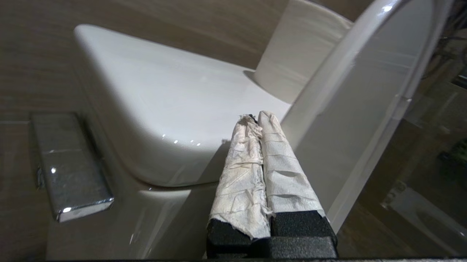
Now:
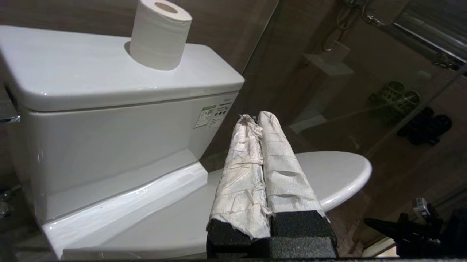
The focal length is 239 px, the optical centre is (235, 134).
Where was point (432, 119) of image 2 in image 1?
out of view
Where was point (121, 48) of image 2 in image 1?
[243, 77]
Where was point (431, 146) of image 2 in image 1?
out of view
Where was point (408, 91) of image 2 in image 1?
out of view
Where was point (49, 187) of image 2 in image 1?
out of view
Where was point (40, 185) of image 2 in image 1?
out of view
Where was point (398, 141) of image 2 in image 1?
out of view
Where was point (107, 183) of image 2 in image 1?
out of view
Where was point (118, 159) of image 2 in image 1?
out of view
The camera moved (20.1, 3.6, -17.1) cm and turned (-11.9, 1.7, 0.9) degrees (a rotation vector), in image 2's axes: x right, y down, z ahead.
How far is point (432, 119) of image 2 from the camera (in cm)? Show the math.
Match in image 1: out of view, so can't triangulate
Depth ≈ 133.5 cm
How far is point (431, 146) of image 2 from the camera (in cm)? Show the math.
Match in image 1: out of view, so can't triangulate
Depth ≈ 139.1 cm
